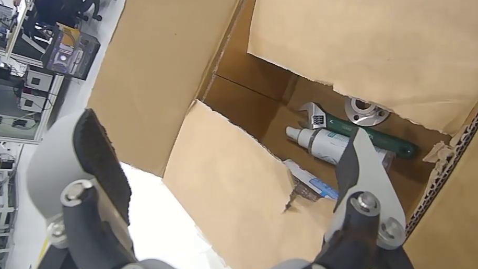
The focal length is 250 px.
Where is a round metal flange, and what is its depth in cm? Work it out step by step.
Location: (363, 110)
Edge pixels: (344, 107), (383, 121)
Size in pixels = sqrt((383 - 344)^2 + (121 - 107)^2) = 41 px
Physical size: about 5.0 cm
Depth = focal length * physical size / size in pixels = 250 * 5.0 / 41 = 30.5 cm
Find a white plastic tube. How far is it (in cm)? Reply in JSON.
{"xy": [319, 141], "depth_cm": 33.9}
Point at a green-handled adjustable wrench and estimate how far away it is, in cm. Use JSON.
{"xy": [391, 146], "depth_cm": 28.3}
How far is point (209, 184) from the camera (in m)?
0.267
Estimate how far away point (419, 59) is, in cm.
17.8
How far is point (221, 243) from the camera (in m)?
0.245
